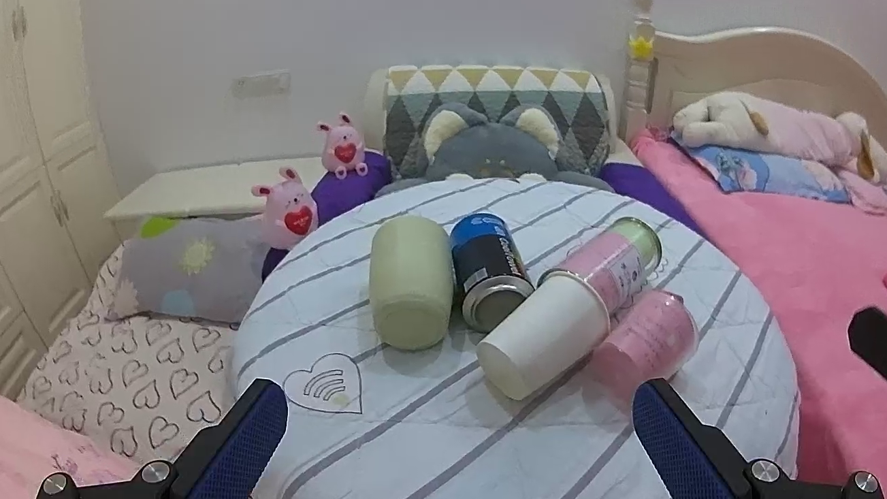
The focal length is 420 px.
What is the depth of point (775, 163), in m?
1.011
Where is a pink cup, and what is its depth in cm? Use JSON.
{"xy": [653, 340], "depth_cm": 27.5}
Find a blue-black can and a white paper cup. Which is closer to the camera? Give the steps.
Blue-black can: at (494, 284), depth ≈ 33.8 cm
White paper cup: at (562, 318), depth ≈ 29.7 cm
Depths: 29.7 < 33.8
Answer: white paper cup
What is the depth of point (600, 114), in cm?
114.0
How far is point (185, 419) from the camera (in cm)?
72.2
